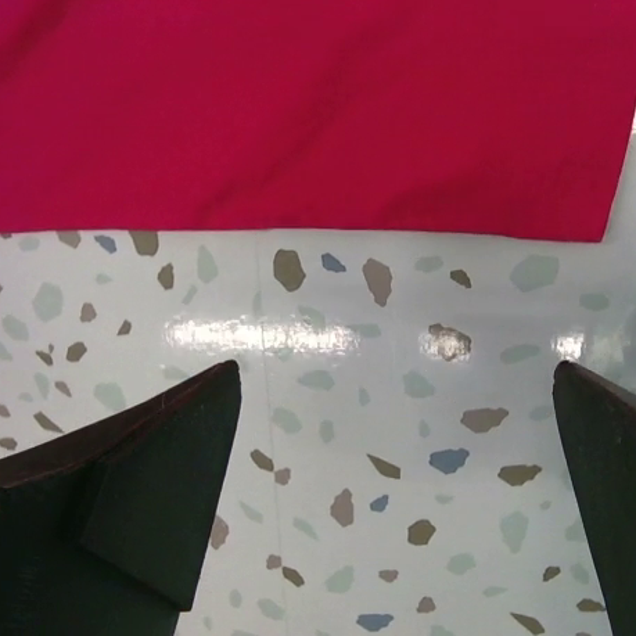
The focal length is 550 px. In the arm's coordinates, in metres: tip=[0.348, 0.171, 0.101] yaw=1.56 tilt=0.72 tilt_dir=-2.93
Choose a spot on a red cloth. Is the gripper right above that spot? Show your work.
Red cloth: pixel (119, 99)
Where the gripper would land: (436, 317)
Offset right in the picture ~ -0.137 m
Offset up in the picture ~ 0.094 m
Picture right, in the arm's axes = (cos(yaw), sin(yaw)) = (cos(1.56), sin(1.56)) = (0.011, 1.000)
Picture up, in the arm's axes = (-sin(yaw), cos(yaw)) = (-1.000, 0.011)
Move = offset right * picture right + offset up * picture up = -0.137 * (0.011, 1.000) + 0.094 * (-1.000, 0.011) = (-0.096, -0.136) m
Target = tip + move = (0.348, 0.171) + (-0.096, -0.136) = (0.252, 0.035) m
Length of the move = sqrt((-0.096)**2 + (-0.136)**2) = 0.166 m
Lined up (within 0.02 m)? 0.166 >= 0.02, so no
